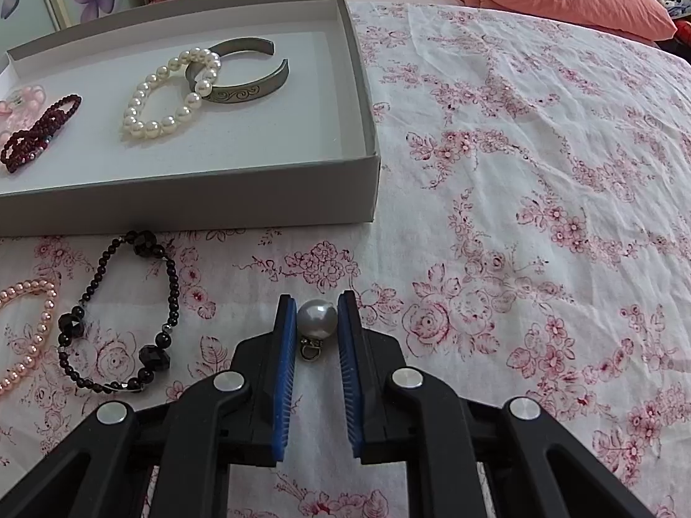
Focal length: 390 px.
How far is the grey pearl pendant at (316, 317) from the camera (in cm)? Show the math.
Actual size ≈ 1.3 cm
Opposite edges: (316, 299), (316, 339)
Size in the image = 339 - 299 = 40 px
Depth = focal length · actual size / size in the image = 390 · 1.3 / 40 = 12.7 cm
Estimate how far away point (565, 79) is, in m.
0.225
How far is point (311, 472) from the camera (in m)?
0.095
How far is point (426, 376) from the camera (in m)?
0.079
